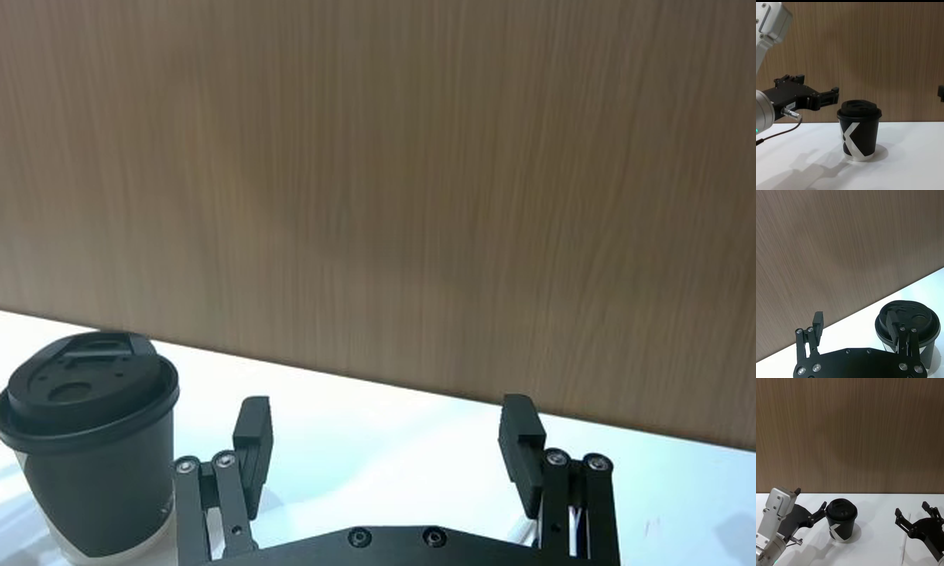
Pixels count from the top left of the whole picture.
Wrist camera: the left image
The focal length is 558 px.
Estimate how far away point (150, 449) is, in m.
0.276
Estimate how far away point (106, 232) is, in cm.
52.0
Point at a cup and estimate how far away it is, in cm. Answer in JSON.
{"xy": [88, 444], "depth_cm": 25.1}
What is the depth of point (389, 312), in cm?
45.2
